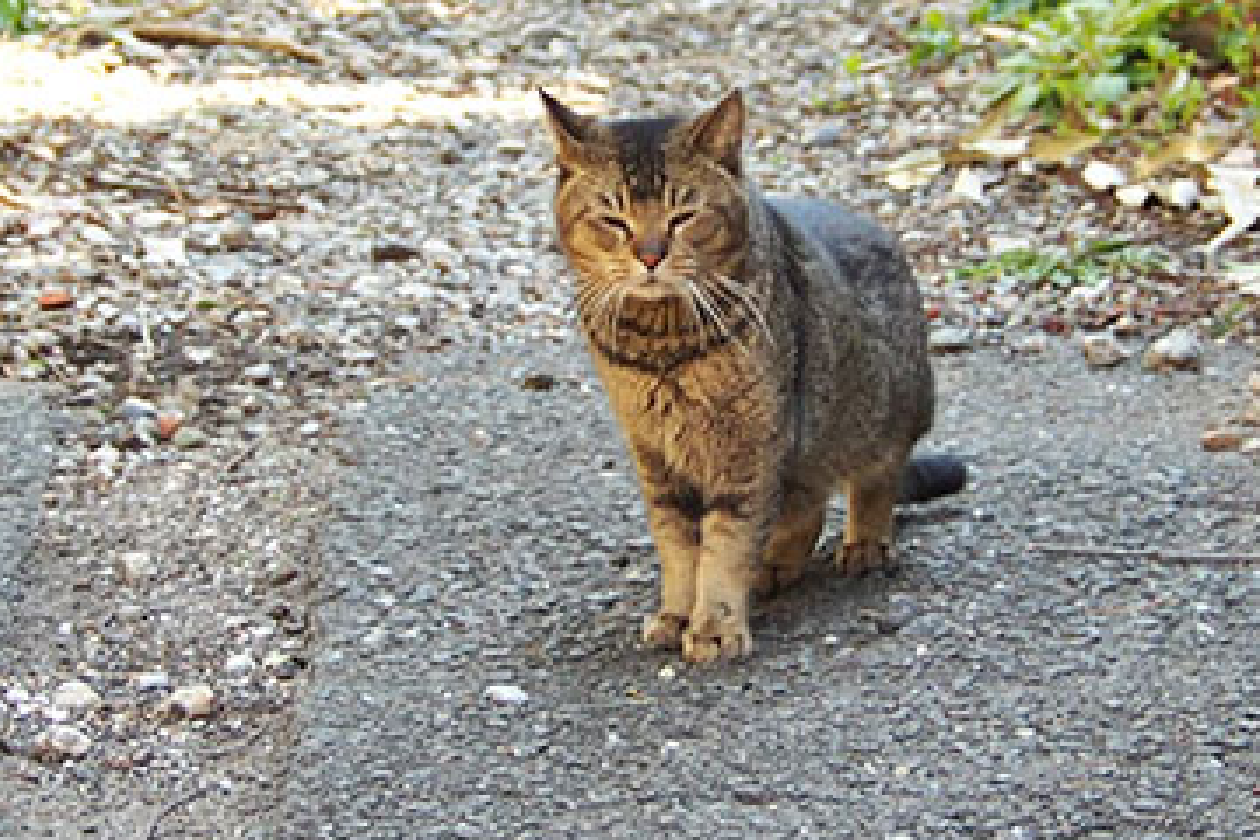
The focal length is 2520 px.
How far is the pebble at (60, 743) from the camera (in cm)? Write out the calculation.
Endpoints: (30, 743), (92, 743)
True span ≈ 9.6 cm
Span in the image = 92 − 30 = 62 px
Distance = focal length × true span ÷ span in the image = 2520 × 9.6 ÷ 62 = 390.2 cm
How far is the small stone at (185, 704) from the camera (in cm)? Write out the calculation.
Endpoints: (160, 705), (218, 700)
True span ≈ 9.4 cm
Span in the image = √((218 − 160)² + (705 − 700)²) = 58 px
Distance = focal length × true span ÷ span in the image = 2520 × 9.4 ÷ 58 = 408.4 cm
